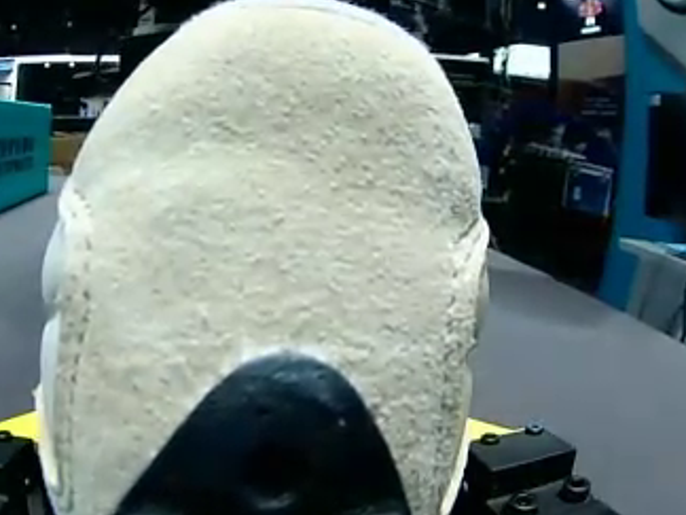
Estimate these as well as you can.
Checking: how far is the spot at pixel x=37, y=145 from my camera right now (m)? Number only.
0.516
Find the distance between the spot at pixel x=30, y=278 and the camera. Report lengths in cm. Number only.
25.5
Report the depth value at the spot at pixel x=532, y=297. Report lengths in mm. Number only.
364
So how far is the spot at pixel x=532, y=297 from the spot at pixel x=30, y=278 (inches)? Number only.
15.5
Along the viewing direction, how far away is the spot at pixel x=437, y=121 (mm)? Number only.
65
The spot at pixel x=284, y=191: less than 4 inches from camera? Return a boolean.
True
